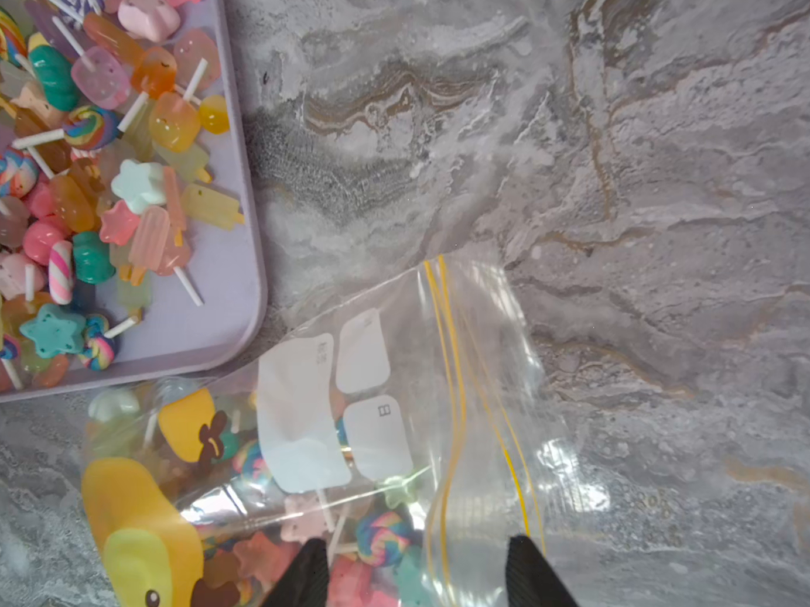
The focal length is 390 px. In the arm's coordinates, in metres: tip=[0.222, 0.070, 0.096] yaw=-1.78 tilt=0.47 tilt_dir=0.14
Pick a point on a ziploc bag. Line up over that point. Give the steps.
Ziploc bag: at (218, 504)
Where the gripper would land: (445, 449)
Gap right in the image: about -0.083 m
Gap up in the image: about -0.013 m
Image right, in the arm's axes = (cos(yaw), sin(yaw)) = (cos(-1.78), sin(-1.78)) = (-0.208, -0.978)
Image up, in the arm's axes = (-sin(yaw), cos(yaw)) = (0.978, -0.208)
Move = gap right * image right + gap up * image up = -0.083 * (-0.208, -0.978) + (-0.013) * (0.978, -0.208) = (0.005, 0.084) m
Target = tip + move = (0.222, 0.070) + (0.005, 0.084) = (0.227, 0.154) m
Length of the move = sqrt(0.005^2 + 0.084^2) = 0.084 m
Lined up already (within 0.02 m)? 0.084 >= 0.02, so no
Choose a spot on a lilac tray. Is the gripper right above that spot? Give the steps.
Lilac tray: at (186, 338)
Where the gripper would land: (445, 449)
Gap right in the image: about -0.129 m
Gap up in the image: about 0.045 m
Image right, in the arm's axes = (cos(yaw), sin(yaw)) = (cos(-1.78), sin(-1.78)) = (-0.208, -0.978)
Image up, in the arm's axes = (-sin(yaw), cos(yaw)) = (0.978, -0.208)
Move = gap right * image right + gap up * image up = -0.129 * (-0.208, -0.978) + 0.045 * (0.978, -0.208) = (0.071, 0.117) m
Target = tip + move = (0.222, 0.070) + (0.071, 0.117) = (0.293, 0.187) m
Length of the move = sqrt(0.071^2 + 0.117^2) = 0.137 m
Lined up (within 0.02 m)? 0.137 >= 0.02, so no
